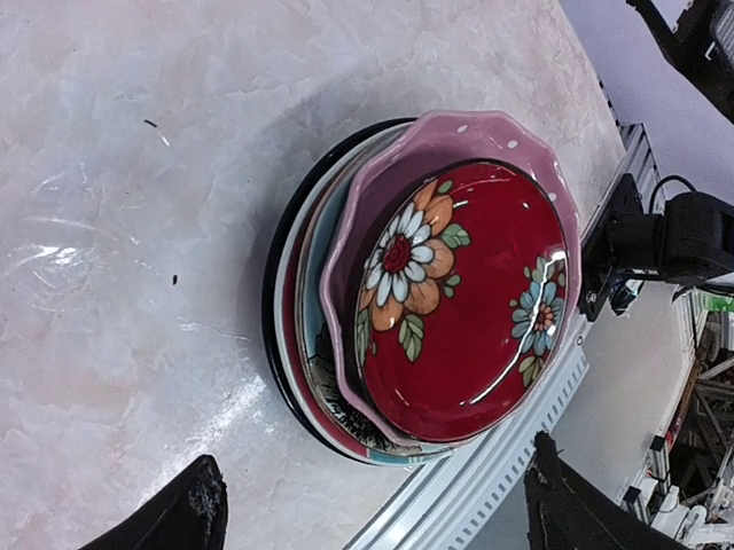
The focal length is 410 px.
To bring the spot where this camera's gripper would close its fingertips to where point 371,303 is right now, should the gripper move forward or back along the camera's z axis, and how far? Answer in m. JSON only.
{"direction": "forward", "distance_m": 0.089}

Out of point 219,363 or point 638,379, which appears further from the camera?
point 638,379

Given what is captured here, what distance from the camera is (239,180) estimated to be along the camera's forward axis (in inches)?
8.16

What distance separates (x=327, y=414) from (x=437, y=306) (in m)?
0.079

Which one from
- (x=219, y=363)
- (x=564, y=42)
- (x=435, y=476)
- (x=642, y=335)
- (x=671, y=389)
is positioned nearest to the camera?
(x=219, y=363)

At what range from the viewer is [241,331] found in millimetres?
214

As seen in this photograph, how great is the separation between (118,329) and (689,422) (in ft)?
13.617

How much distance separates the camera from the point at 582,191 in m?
0.376

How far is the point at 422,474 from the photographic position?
28.9 centimetres

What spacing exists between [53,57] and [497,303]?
28.8 centimetres

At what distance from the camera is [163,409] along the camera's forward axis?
0.193 m

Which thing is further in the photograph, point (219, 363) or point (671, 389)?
point (671, 389)

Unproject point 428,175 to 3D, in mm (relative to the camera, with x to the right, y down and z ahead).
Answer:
(28, -46, 182)

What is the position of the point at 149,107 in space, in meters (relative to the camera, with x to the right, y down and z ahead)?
(-0.114, -0.088, 0.178)

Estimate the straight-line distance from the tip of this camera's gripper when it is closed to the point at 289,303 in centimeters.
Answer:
10.5

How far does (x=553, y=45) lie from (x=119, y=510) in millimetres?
538

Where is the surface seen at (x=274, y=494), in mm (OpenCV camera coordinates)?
(-59, 139, 228)

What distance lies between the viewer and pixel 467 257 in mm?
214

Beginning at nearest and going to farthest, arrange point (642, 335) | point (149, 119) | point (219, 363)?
1. point (149, 119)
2. point (219, 363)
3. point (642, 335)

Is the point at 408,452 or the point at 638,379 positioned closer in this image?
the point at 408,452

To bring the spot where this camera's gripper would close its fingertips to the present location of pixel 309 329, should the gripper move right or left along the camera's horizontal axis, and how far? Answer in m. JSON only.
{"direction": "left", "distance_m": 0.028}

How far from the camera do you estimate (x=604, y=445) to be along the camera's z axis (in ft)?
1.510

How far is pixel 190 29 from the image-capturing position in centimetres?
18.3

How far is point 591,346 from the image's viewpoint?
402 millimetres

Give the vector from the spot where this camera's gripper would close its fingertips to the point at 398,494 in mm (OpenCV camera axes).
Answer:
(22, 116, 185)

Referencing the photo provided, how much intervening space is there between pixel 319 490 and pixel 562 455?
30.3cm

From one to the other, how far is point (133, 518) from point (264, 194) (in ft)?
0.590
